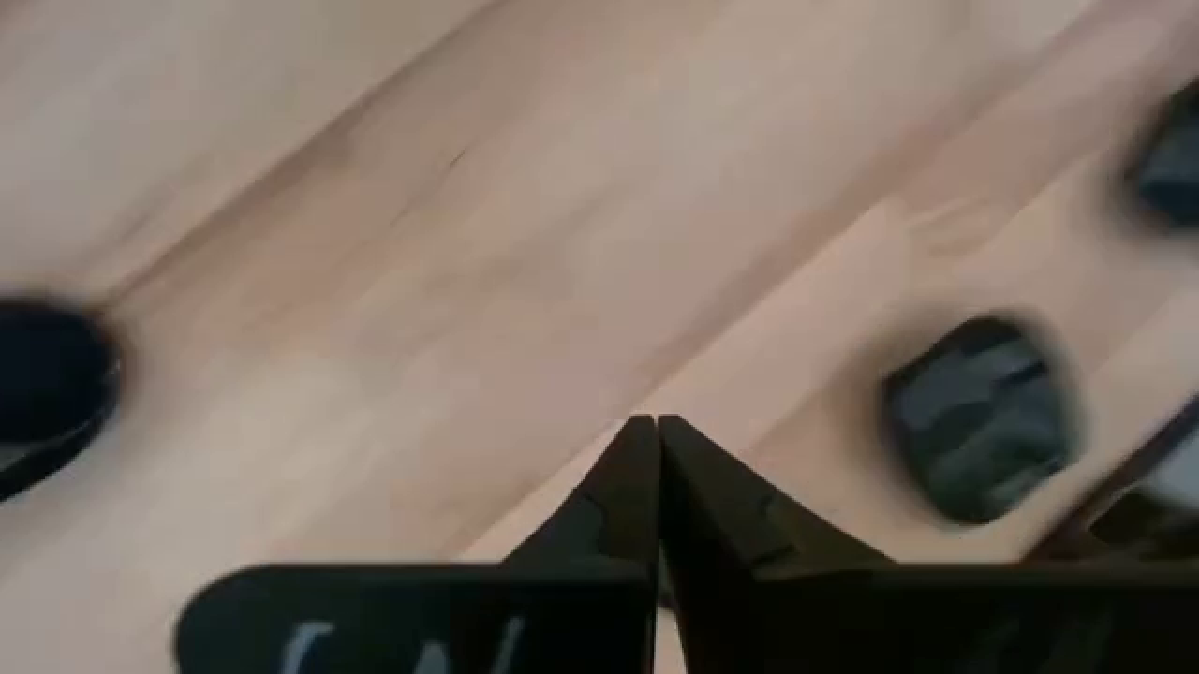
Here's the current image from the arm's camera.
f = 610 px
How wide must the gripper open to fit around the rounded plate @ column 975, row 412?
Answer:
My estimate is 7.3 cm.
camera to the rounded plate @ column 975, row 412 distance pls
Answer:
About 23.8 cm from the camera.
